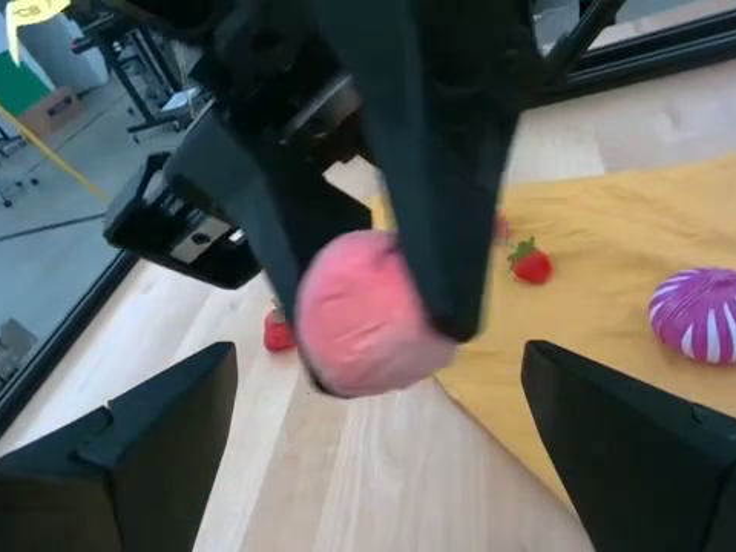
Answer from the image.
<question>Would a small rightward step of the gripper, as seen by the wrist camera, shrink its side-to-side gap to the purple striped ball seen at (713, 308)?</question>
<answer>yes</answer>
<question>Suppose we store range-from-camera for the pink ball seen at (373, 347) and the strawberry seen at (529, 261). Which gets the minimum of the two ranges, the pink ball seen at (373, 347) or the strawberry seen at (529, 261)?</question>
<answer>the pink ball</answer>
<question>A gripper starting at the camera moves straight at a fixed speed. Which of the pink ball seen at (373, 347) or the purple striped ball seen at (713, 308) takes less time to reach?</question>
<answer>the pink ball</answer>
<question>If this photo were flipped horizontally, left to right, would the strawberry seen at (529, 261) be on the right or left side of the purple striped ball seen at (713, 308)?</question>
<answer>right</answer>
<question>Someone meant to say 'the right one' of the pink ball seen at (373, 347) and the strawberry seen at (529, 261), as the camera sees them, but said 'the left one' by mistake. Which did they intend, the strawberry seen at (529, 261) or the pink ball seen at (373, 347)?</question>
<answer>the strawberry</answer>
